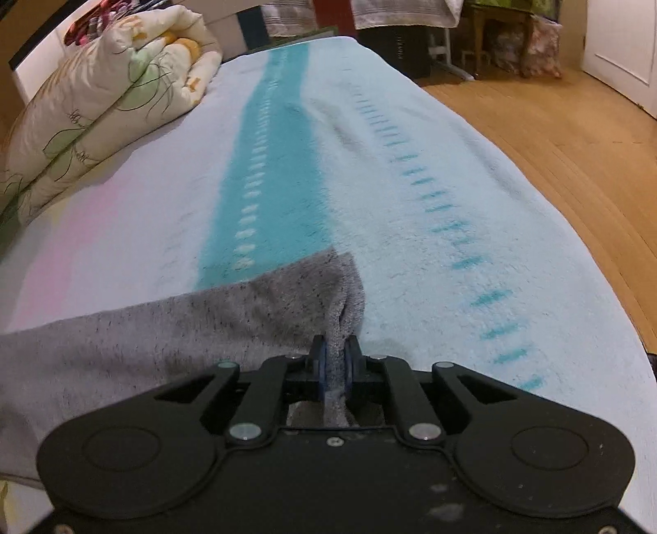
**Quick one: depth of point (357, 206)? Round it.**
The camera is 24 cm from point (357, 206).

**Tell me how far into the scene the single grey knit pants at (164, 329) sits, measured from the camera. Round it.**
Close to 17 cm.

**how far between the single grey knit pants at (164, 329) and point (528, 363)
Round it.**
Looks like 22 cm.

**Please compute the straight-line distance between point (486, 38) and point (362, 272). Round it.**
Close to 177 cm.

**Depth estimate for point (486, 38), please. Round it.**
Maybe 114 cm.

